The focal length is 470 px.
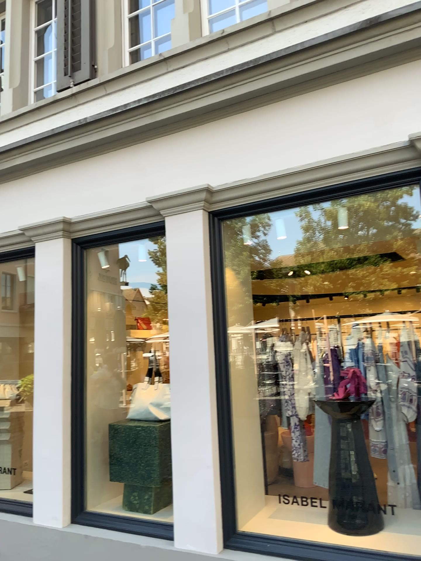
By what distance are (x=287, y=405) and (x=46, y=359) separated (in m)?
1.96

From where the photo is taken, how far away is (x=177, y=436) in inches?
121

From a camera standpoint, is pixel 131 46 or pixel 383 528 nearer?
pixel 383 528

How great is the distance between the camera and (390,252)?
3596mm

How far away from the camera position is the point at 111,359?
13.1 ft

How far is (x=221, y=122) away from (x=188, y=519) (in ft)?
8.56

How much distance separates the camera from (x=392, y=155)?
2654mm

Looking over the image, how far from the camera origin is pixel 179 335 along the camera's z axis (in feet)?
10.3

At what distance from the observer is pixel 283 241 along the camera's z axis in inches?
156

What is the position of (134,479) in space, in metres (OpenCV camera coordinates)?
(-0.64, 1.65, 3.84)

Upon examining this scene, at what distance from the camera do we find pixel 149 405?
12.1ft

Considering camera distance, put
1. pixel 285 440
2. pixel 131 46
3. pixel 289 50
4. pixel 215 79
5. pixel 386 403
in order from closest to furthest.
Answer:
1. pixel 289 50
2. pixel 215 79
3. pixel 386 403
4. pixel 285 440
5. pixel 131 46

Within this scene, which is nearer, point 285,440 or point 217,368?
point 217,368

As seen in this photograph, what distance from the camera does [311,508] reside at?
3.33 meters

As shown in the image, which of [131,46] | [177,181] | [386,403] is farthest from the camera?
[131,46]

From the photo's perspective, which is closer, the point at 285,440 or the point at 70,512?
the point at 70,512

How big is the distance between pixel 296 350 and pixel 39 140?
2.68m

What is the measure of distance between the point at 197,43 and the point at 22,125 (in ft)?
5.66

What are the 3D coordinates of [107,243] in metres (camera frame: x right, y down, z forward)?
(-0.85, -0.29, 3.84)

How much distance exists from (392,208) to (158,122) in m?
1.85

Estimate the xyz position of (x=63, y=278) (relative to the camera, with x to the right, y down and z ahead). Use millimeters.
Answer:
(-1170, -5, 3699)

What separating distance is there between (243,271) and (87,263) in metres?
1.32

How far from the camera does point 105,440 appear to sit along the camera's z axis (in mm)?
3881
